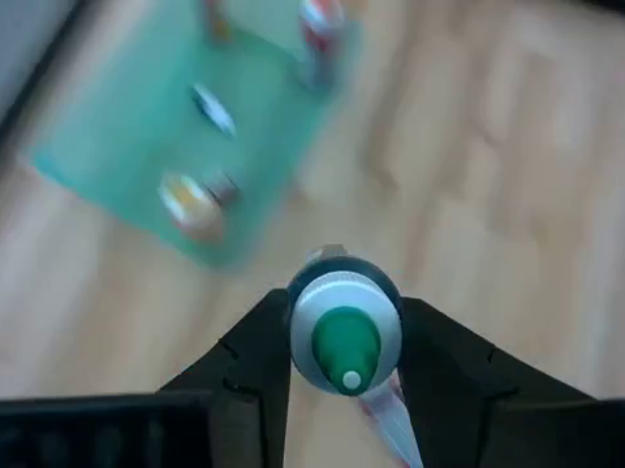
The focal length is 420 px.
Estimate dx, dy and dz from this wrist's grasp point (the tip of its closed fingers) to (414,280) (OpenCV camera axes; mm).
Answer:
(84, 22, 279)

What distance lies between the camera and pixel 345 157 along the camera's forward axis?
16.42 inches

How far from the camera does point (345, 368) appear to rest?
0.269 feet

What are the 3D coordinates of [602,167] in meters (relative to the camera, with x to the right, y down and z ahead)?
(0.293, -0.068, 0.426)

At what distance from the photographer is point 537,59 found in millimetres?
457

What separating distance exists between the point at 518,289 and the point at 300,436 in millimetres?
237

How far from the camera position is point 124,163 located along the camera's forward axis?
0.41 meters

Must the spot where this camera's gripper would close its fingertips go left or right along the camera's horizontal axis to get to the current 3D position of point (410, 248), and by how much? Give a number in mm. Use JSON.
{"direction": "right", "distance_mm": 83}

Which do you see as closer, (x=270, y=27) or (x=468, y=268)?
(x=468, y=268)

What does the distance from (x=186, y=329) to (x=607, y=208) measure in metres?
0.42

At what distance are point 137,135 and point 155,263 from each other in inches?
5.17

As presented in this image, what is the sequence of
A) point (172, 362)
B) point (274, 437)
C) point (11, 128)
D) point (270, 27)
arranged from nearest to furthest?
point (274, 437) < point (172, 362) < point (11, 128) < point (270, 27)

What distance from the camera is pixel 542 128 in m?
0.43

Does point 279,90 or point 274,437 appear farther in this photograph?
point 279,90

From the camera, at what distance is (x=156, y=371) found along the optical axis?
14.07 inches

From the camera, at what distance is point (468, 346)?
2.99 inches

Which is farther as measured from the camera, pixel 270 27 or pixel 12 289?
pixel 270 27

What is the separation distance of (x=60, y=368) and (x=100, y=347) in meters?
0.04

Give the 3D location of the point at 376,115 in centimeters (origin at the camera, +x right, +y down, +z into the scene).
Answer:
(6.5, -12.1, 43.1)

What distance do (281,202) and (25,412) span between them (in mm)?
371

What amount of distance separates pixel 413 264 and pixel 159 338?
237 millimetres

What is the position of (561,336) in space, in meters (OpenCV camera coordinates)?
(0.226, 0.093, 0.380)

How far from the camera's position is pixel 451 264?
1.290 ft

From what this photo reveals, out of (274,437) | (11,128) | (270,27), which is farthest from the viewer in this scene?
(270,27)

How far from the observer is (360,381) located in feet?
0.27

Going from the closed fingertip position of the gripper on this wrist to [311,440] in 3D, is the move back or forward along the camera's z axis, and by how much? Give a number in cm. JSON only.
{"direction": "forward", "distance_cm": 23.9}

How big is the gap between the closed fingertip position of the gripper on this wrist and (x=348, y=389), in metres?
0.03
